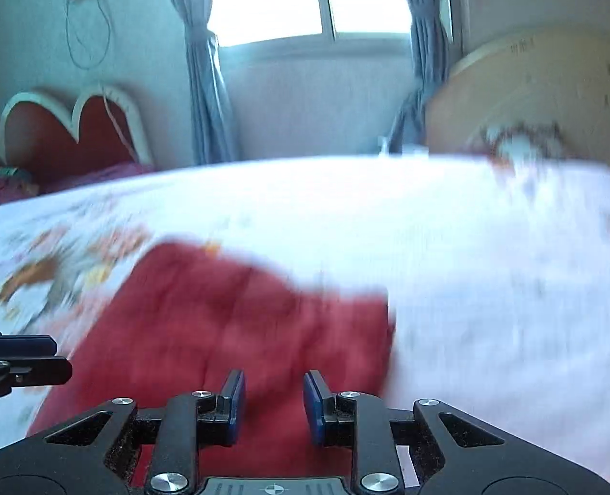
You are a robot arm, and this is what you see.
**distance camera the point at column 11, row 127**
140.8 cm

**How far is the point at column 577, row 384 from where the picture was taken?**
21.2 cm

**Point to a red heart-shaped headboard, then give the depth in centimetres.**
column 72, row 133, 145.3 cm

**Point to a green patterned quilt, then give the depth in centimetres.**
I can't answer that: there isn't a green patterned quilt in the photo.

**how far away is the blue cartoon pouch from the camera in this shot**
No blue cartoon pouch in view, so I can't say.

